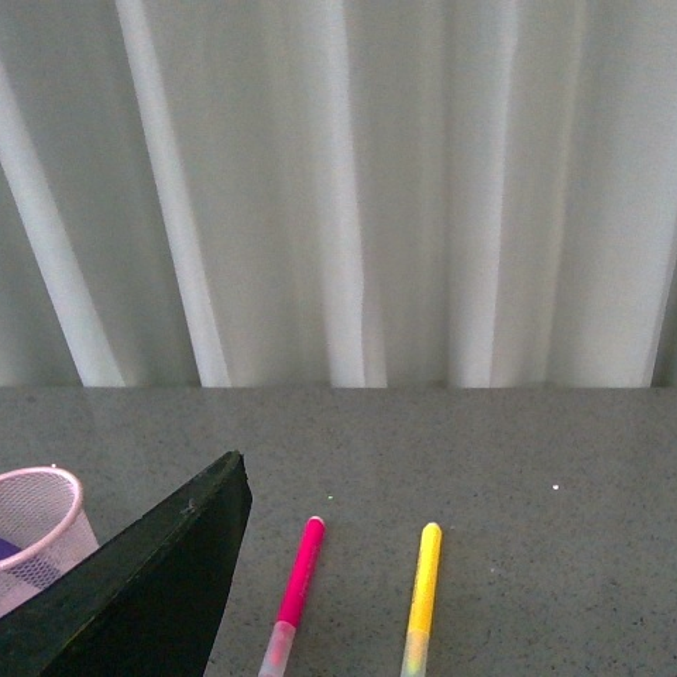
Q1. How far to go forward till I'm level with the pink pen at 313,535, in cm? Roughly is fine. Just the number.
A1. 23

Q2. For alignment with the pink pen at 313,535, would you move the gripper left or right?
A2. left

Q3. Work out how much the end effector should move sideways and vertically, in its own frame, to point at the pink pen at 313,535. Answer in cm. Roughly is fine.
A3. left 9 and down 28

